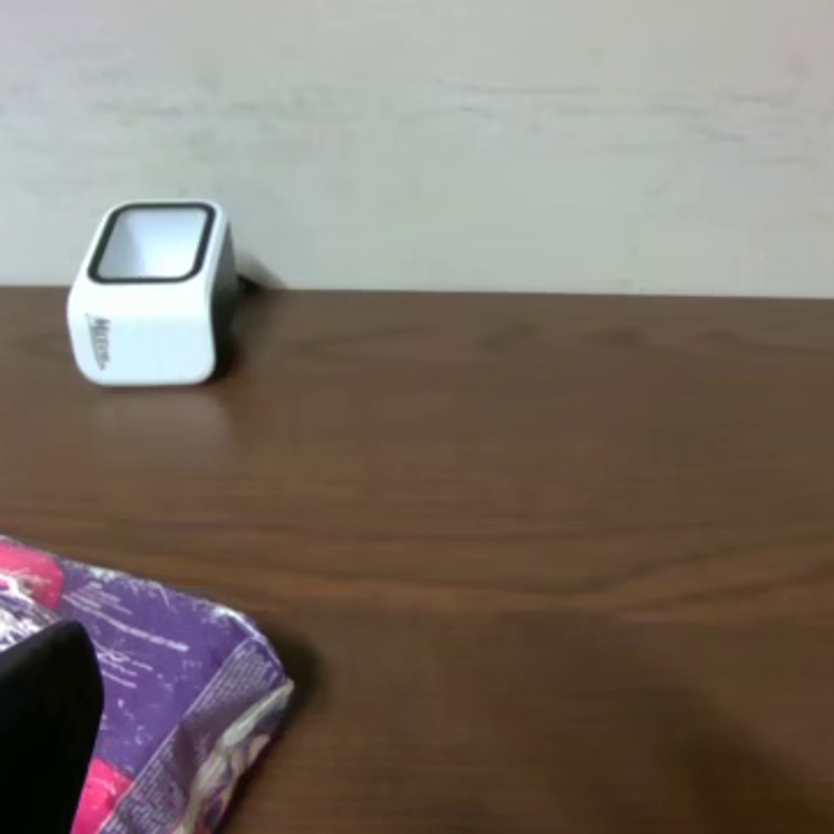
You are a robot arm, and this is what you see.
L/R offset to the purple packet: Left: 79 mm
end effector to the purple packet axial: 94 mm
